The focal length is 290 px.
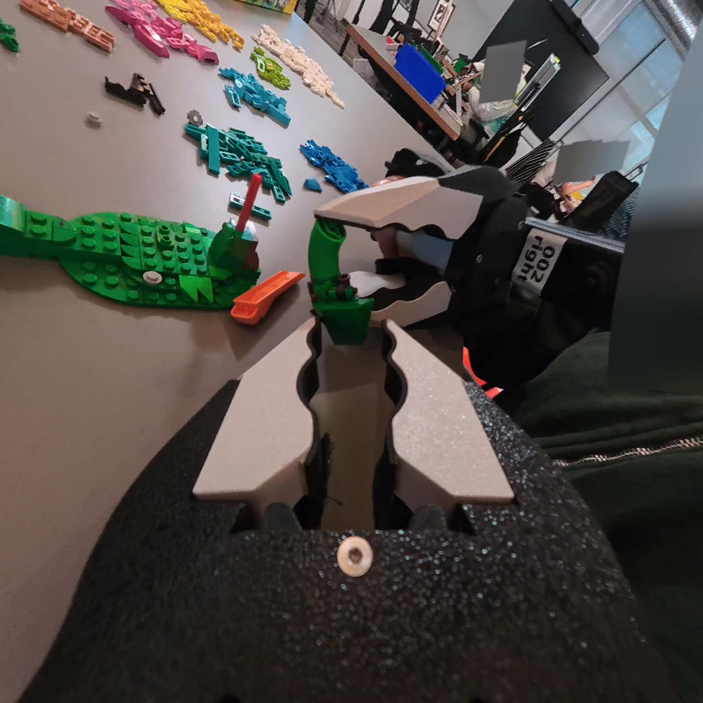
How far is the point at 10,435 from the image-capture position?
0.103m

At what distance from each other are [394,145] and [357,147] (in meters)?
0.174

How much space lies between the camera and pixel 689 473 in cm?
15.7

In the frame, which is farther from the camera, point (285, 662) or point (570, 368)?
point (570, 368)

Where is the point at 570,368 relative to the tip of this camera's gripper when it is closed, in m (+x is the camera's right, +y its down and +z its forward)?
(0.194, 0.030, 0.110)

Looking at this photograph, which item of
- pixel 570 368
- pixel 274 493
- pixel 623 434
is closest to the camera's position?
pixel 274 493

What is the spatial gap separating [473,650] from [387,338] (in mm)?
93

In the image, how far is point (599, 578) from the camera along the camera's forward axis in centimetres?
5.1

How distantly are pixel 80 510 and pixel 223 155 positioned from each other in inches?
10.48

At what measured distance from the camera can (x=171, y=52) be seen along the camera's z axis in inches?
11.52

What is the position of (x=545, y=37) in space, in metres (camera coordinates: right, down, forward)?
(2.594, -4.205, 3.946)

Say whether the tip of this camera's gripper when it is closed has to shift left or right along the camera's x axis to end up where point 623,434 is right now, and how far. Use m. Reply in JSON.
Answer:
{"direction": "right", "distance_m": 0.185}

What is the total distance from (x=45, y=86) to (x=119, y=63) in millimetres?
84

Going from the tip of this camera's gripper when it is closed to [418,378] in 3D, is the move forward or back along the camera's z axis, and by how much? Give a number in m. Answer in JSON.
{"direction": "back", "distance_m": 0.057}

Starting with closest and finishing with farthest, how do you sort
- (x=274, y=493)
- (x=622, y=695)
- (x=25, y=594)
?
1. (x=622, y=695)
2. (x=274, y=493)
3. (x=25, y=594)

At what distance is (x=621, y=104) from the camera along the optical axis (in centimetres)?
459.1

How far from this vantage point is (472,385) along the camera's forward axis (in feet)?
0.307

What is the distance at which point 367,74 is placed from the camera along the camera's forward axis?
2.409 metres

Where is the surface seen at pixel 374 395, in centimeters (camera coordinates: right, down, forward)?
(1.6, 3.2, 20.9)

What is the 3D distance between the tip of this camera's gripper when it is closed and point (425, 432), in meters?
0.086

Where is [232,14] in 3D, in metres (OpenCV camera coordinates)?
(-0.180, -0.508, 0.445)

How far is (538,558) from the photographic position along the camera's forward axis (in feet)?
0.174

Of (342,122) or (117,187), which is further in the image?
(342,122)

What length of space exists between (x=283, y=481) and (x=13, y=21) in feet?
1.163

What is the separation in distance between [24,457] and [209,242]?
13.3 centimetres

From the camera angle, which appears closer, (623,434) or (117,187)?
(117,187)

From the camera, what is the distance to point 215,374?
154 millimetres
